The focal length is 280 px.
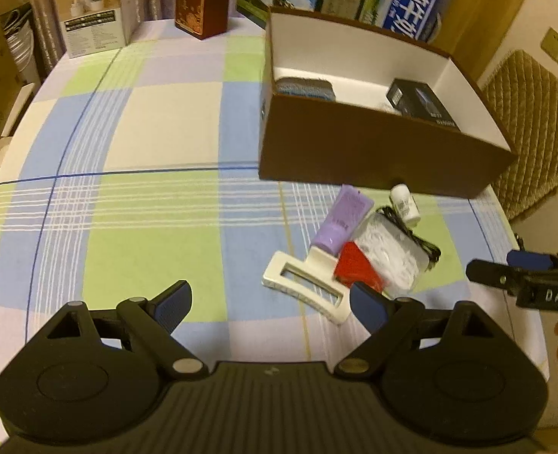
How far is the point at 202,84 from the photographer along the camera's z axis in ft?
1.266

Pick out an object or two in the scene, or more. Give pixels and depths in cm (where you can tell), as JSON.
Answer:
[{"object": "purple tube", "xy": [343, 217], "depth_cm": 29.0}, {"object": "blue milk case", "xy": [411, 6], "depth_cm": 39.4}, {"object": "red sachet", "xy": [355, 265], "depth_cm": 24.7}, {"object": "brown box", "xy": [377, 156], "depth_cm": 28.8}, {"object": "quilted chair", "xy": [530, 134]}, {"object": "black carton", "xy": [422, 103], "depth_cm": 38.6}]

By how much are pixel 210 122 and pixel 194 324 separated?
25.5cm

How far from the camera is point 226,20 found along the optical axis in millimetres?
452

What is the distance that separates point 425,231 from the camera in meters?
0.329

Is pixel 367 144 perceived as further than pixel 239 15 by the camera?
No

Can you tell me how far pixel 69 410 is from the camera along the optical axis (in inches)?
1.44

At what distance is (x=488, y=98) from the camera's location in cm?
67.3

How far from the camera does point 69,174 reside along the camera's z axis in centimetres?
28.2

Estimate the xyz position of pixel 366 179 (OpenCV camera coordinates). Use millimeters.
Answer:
(105, -56, 327)

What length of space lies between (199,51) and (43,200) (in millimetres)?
366

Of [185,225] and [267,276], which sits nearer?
[267,276]

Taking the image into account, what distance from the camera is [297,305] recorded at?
262 mm

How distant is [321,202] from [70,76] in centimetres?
49.5

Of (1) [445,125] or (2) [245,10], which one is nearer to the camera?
(1) [445,125]

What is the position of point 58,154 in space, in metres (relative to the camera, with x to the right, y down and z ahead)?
(-0.300, -0.095, 0.290)

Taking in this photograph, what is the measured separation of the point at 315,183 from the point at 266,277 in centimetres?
14.2

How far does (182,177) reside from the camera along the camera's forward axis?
1.014 feet
